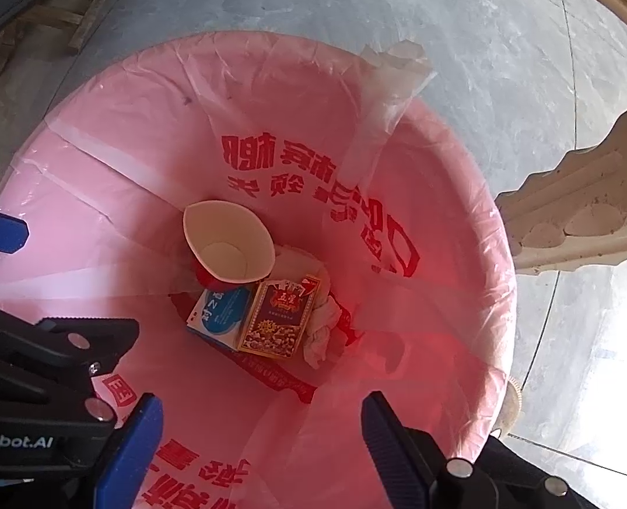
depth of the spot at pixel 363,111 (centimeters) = 14.1
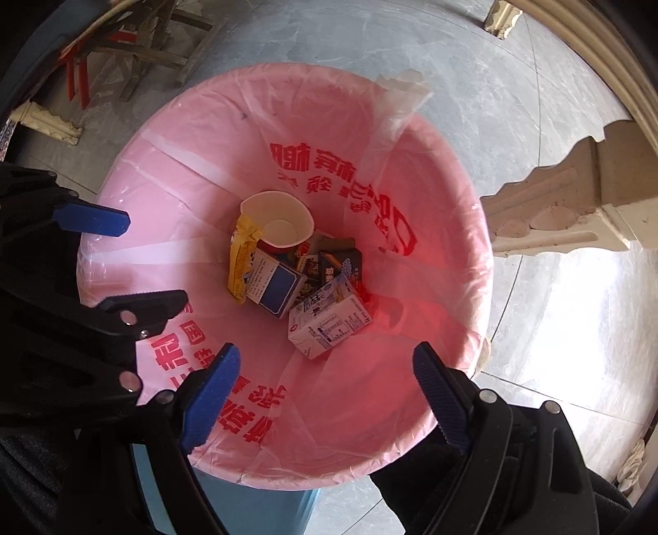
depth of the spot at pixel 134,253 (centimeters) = 16.3
